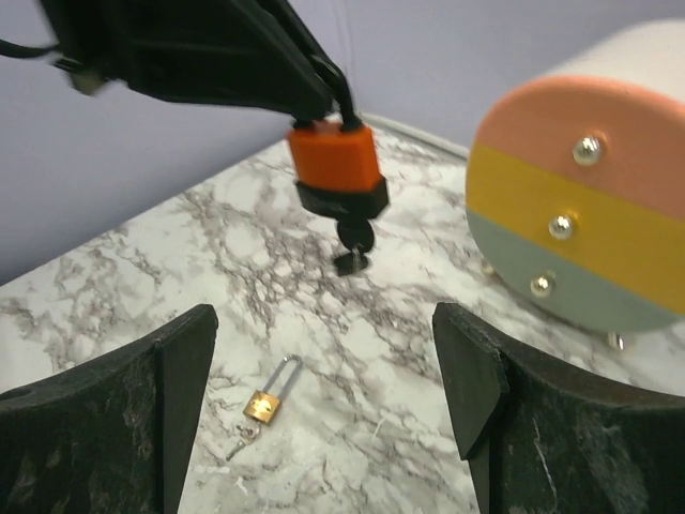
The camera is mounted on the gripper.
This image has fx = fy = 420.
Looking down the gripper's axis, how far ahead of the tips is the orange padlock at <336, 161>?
Approximately 2.7 in.

